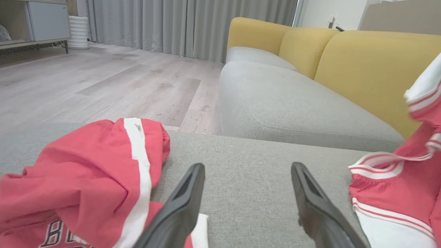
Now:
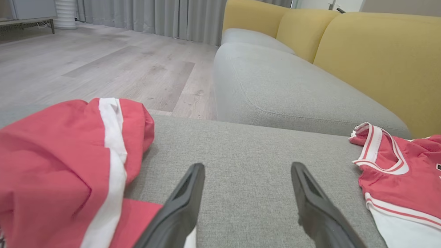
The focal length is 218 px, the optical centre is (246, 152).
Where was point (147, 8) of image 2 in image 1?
[156, 29]
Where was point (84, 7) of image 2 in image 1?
[96, 28]
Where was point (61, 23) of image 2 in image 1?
[74, 44]
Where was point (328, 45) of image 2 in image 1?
[328, 61]
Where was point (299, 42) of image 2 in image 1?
[301, 59]
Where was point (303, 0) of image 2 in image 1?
[304, 18]
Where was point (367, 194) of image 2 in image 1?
[354, 199]
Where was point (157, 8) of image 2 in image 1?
[165, 29]
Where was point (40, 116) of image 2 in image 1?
[78, 134]
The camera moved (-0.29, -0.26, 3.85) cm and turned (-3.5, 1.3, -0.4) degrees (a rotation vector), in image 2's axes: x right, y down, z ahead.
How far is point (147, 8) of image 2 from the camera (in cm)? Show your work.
Match in image 1: (156, 29)
Lens distortion: small
Corrected for the turn = (156, 29) rotated by (3.5, -1.3, 0.4) degrees = (148, 9)
Disparity in x = 148 − 147 = 1 px, too small to triangulate
Estimated depth ≈ 298.1 cm
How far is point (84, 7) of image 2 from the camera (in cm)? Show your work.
Match in image 1: (96, 28)
Lens distortion: too large to triangulate
Estimated depth ≈ 286.8 cm
